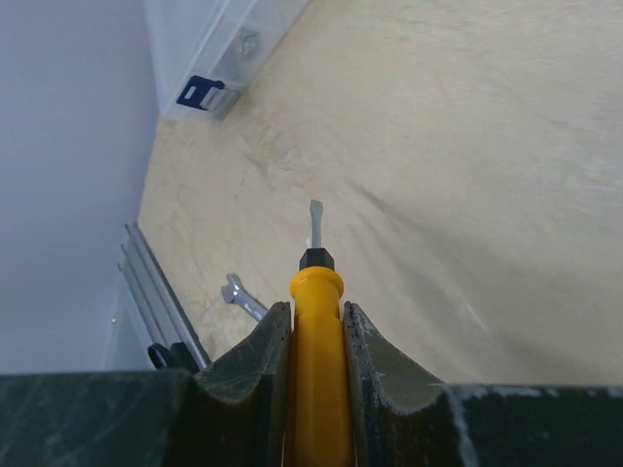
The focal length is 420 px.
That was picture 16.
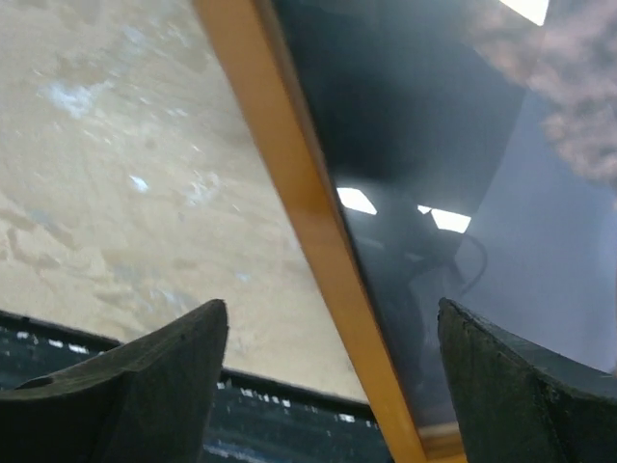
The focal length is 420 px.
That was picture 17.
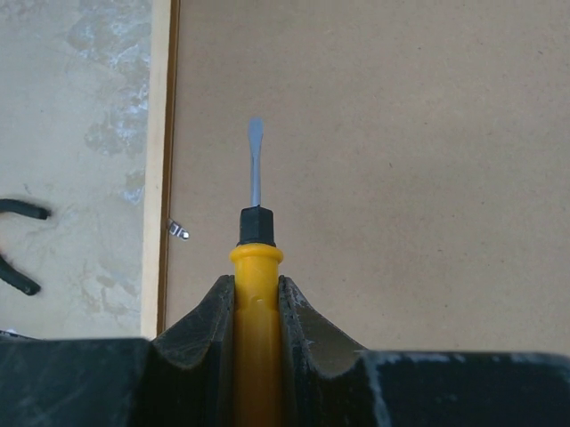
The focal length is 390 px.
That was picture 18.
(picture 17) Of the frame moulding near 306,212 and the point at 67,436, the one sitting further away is the frame moulding near 306,212.
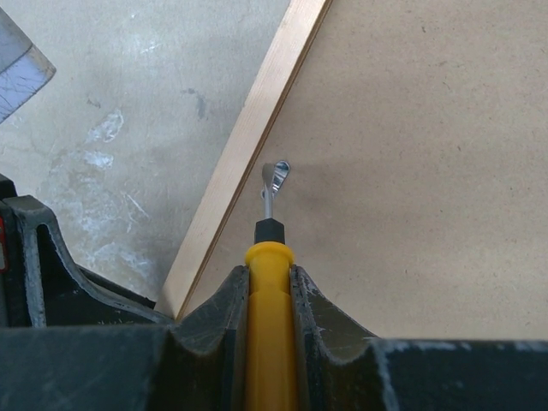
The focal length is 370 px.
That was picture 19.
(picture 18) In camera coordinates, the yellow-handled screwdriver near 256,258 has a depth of 13.0 cm.
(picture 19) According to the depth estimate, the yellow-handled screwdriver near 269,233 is 14.8 cm from the camera.
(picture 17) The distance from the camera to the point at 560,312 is 21.8 cm.
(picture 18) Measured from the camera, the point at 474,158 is 22.4 cm away.
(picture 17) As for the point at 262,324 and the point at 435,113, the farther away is the point at 262,324.
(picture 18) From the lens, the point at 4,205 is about 32.3 cm away.
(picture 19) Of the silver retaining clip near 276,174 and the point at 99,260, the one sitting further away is the point at 99,260.
